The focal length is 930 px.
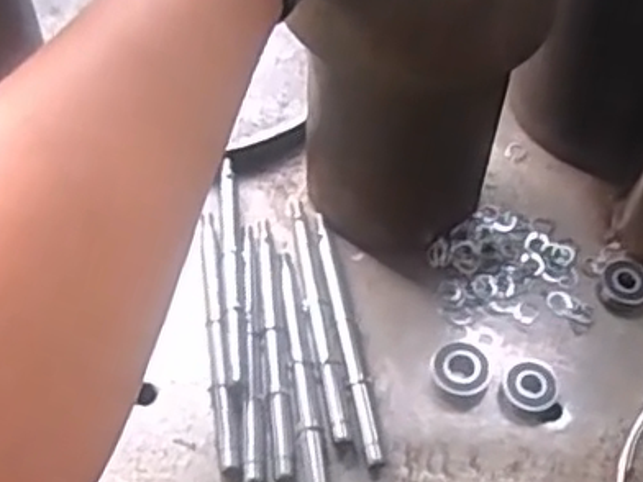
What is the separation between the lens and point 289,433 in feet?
1.619

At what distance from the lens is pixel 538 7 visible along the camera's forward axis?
0.432 m

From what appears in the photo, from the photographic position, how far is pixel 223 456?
491 mm

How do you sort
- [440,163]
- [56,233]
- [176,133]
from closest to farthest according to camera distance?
[56,233] < [176,133] < [440,163]

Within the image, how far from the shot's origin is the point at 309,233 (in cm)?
57.1

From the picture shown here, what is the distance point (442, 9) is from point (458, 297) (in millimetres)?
204

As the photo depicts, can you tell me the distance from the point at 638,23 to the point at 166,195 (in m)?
0.333

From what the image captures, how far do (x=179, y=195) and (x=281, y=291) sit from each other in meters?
0.242

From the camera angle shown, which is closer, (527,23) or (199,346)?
(527,23)

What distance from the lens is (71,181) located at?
10.26 inches

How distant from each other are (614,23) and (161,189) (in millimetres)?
337

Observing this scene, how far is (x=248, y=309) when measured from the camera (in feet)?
1.746

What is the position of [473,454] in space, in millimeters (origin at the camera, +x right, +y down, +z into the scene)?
(82, 115, 499)

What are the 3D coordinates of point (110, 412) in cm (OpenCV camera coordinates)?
(-6.0, 4.9, 26.6)

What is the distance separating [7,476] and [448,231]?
0.381 metres

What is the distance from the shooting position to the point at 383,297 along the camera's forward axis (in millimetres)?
556

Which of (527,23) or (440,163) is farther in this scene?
(440,163)

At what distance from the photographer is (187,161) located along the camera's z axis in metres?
0.310

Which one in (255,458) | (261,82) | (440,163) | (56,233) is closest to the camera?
(56,233)

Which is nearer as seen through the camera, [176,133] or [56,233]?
[56,233]

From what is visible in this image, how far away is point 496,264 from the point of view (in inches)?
22.23

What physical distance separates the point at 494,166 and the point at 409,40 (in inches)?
8.09

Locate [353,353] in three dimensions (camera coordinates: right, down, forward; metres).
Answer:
(0.018, 0.064, 0.527)
